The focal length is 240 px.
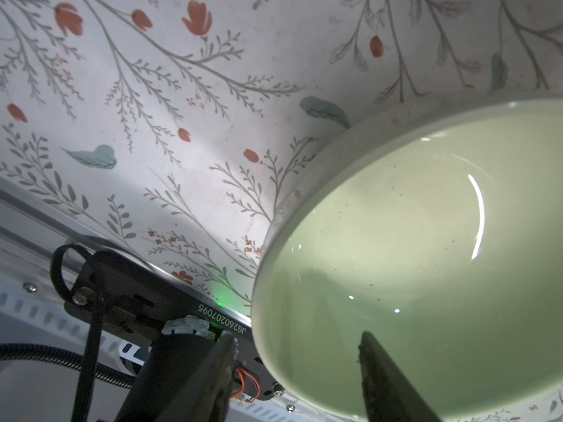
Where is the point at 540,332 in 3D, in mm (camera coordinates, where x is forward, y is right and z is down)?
(111, 130, 57)

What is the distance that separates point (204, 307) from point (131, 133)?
129 mm

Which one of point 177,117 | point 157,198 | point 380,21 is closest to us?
point 380,21

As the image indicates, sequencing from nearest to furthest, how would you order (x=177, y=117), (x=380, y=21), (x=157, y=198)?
(x=380, y=21) < (x=177, y=117) < (x=157, y=198)

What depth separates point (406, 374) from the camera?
0.139m

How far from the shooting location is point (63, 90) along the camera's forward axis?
12.5cm

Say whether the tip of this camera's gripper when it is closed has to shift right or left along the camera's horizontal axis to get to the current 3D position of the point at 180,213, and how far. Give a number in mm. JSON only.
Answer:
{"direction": "left", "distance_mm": 68}

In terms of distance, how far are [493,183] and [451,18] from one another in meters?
0.078

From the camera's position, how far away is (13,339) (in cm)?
22.0

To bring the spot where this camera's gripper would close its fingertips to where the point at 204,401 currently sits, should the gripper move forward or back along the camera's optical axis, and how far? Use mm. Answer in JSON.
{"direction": "back", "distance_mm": 27}

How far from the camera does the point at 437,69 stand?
108mm

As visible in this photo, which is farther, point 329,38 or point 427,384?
point 427,384

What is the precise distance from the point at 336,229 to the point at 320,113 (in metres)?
0.064

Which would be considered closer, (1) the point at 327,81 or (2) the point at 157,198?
(1) the point at 327,81

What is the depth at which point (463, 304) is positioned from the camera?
0.140 metres

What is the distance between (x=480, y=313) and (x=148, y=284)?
0.222 meters

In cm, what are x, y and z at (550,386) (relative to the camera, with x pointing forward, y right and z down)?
(10.5, 12.8, 7.8)

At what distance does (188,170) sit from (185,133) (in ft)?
0.065

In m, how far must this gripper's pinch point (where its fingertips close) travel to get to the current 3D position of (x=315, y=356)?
0.043

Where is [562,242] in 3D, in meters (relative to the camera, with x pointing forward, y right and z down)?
(0.104, 0.133, 0.014)

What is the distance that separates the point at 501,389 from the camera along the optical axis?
0.116 metres

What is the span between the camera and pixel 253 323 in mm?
90

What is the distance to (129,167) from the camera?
0.466 feet

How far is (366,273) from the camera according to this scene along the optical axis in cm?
15.6

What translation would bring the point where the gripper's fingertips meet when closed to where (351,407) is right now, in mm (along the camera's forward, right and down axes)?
(27, 32, 44)

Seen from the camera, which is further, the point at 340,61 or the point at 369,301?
the point at 369,301

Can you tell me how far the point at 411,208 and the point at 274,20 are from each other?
113 mm
